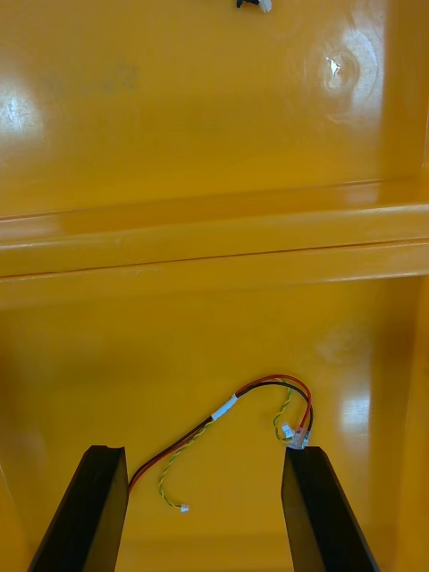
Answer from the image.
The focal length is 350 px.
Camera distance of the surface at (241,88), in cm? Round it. around 18 cm
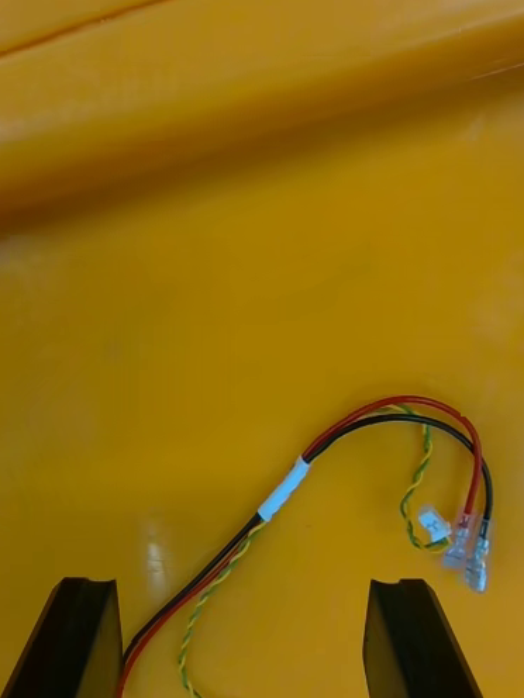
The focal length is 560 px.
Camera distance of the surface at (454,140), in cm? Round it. around 14 cm
